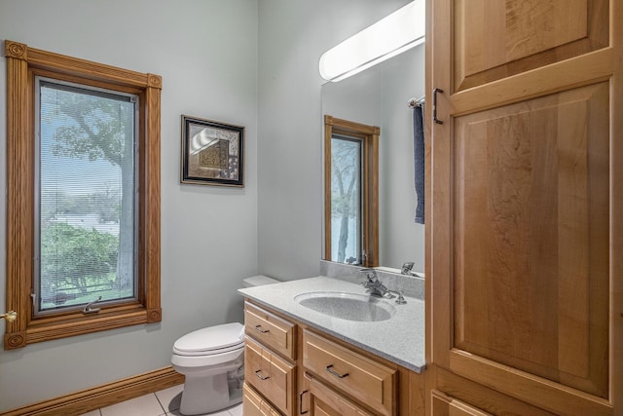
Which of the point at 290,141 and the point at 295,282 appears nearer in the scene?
the point at 295,282

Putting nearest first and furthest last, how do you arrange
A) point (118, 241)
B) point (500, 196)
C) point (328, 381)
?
point (500, 196) → point (328, 381) → point (118, 241)

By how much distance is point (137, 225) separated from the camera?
2.38m

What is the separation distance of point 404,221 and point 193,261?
1.63 m

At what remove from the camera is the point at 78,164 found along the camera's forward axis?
217 cm

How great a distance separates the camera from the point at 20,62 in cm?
190

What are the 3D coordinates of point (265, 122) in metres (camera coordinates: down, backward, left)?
(-0.69, -2.71, 0.37)

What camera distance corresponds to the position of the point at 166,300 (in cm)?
240

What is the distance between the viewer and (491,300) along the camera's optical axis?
0.79 meters

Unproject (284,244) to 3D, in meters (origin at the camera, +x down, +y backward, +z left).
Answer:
(0.27, -2.46, 0.20)

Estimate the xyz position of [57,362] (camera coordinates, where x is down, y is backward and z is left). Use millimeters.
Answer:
(940, -2027, 1540)

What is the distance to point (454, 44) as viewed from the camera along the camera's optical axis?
0.86 metres

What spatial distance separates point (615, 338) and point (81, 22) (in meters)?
2.87

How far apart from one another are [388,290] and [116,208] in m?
1.90

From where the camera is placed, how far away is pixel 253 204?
9.18 feet

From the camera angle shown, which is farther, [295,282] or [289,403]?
[295,282]

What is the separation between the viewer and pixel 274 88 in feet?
8.45

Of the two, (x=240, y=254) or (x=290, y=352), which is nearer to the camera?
(x=290, y=352)

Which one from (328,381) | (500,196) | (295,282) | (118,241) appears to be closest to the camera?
(500,196)

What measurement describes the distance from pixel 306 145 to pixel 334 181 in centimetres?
38

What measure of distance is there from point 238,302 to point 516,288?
2.34 meters

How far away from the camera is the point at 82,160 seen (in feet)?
7.18

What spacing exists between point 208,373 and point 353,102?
1.82 meters
